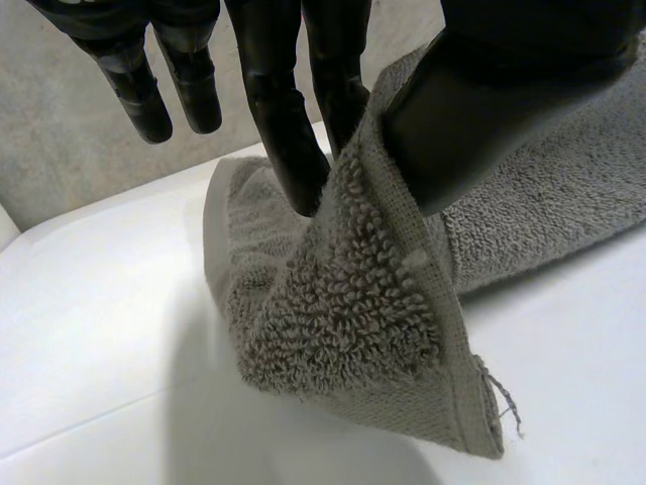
1. What's the depth of the surface at (x=1, y=197) in this frame?
A: 93 centimeters
B: 60 centimeters
B
2. What's the depth of the surface at (x=92, y=156) in this frame?
A: 112 centimeters
B: 61 centimeters
B
3. What's the depth of the surface at (x=107, y=83) in this frame?
A: 106 centimeters
B: 58 centimeters
C: 32 centimeters
B
4. What's the depth of the surface at (x=163, y=62) in this frame?
A: 60 centimeters
B: 173 centimeters
C: 294 centimeters
D: 101 centimeters
A
5. What's the depth of the surface at (x=5, y=211) in this frame?
A: 38 centimeters
B: 24 centimeters
C: 93 centimeters
D: 59 centimeters
D
6. What's the depth of the surface at (x=55, y=65) in this frame?
A: 100 centimeters
B: 56 centimeters
B
